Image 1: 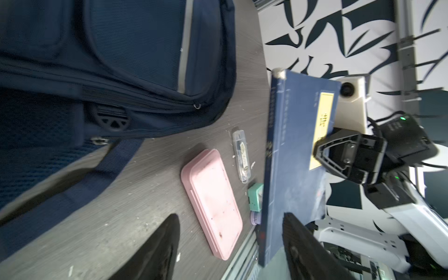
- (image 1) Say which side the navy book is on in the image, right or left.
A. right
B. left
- A
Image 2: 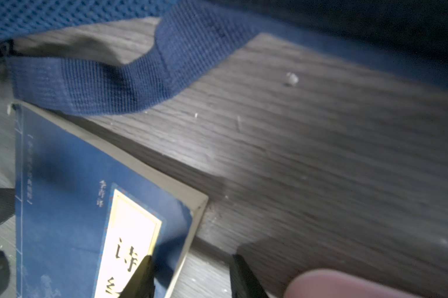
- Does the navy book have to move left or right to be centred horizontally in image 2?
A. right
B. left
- A
